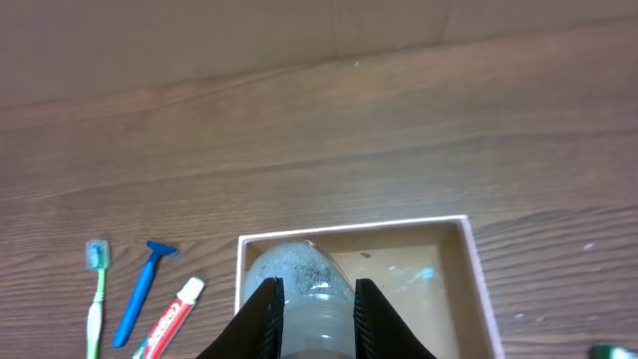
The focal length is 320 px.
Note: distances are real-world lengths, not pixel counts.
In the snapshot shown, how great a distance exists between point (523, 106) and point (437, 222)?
24.5 centimetres

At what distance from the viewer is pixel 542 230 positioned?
33.7 cm

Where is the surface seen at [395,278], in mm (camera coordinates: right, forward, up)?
(82, 335, -104)

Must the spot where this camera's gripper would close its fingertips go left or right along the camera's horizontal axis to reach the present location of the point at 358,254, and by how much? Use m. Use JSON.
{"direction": "right", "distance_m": 0.046}

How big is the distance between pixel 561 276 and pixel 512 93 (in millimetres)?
224

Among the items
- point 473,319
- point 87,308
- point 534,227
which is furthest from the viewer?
point 87,308

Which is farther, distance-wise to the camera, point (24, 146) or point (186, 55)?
point (24, 146)

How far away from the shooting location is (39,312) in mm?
377

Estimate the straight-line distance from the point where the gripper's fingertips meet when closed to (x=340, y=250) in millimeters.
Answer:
254

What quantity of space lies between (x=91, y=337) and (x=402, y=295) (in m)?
0.34

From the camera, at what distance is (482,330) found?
9.15 inches

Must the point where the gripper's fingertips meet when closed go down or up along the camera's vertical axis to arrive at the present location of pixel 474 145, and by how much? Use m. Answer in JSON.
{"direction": "up", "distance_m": 0.074}

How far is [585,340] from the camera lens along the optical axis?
0.964 ft

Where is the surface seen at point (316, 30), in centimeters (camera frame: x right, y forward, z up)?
(0.1, 41.7, 19.1)

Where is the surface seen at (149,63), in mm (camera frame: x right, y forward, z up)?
(-234, 451, 161)

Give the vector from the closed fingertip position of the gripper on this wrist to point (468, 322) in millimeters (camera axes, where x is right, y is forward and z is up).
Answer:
(124, 167, -83)

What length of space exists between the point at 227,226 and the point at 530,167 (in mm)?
358

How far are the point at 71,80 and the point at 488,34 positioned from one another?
0.60 meters

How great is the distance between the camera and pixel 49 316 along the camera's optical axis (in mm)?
374

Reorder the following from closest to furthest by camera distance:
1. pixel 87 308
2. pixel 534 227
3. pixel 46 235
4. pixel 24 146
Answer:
pixel 534 227 → pixel 87 308 → pixel 46 235 → pixel 24 146

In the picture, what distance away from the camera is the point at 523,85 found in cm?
40.9

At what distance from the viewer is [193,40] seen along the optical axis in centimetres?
41.8

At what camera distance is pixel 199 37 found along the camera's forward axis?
1.358 feet

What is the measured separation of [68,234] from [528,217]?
554 mm

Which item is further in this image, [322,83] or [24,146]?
[24,146]

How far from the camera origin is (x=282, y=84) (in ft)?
1.52
